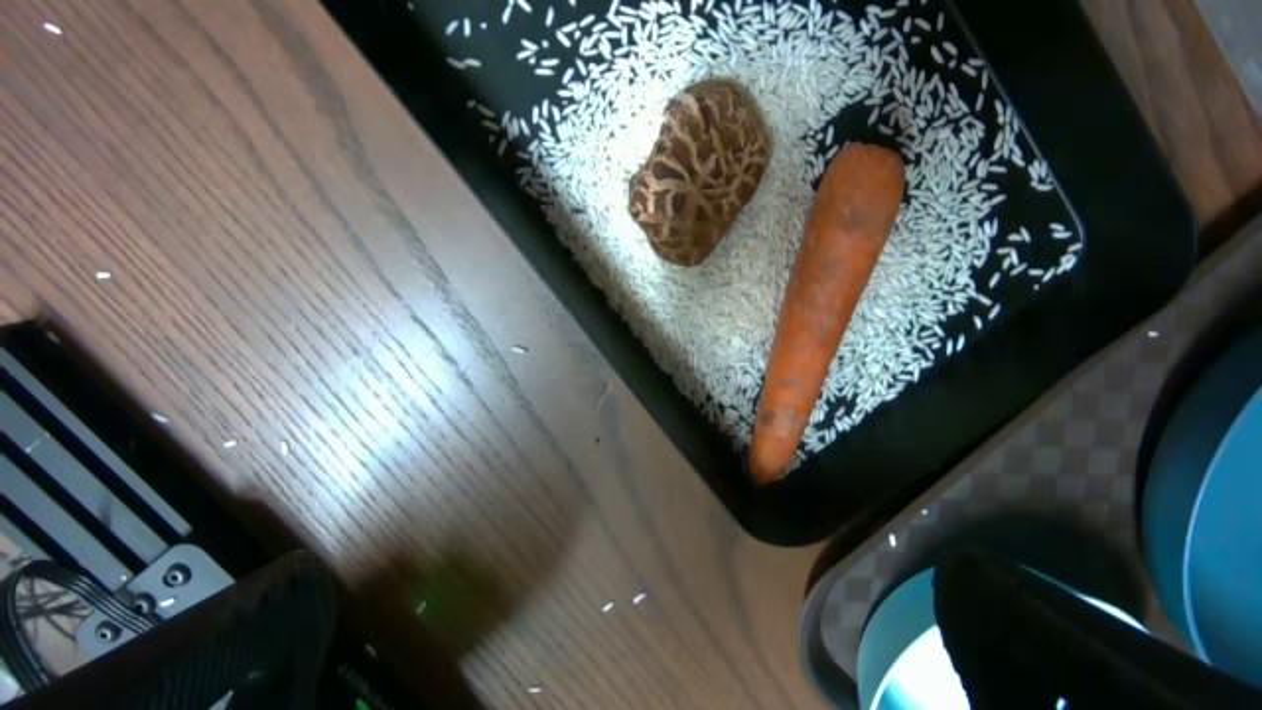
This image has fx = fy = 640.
<question>Once the photo is flipped top to bottom, which side of the frame holds the black tray at [860, 480], left or right?</question>
<answer>right</answer>
<question>Moving the carrot the least distance sideways to touch a side border, which border, right or left, would it touch?</question>
<answer>right</answer>
<question>For someone standing in front of the camera and facing it, is the carrot to their left or right?</question>
<answer>left</answer>
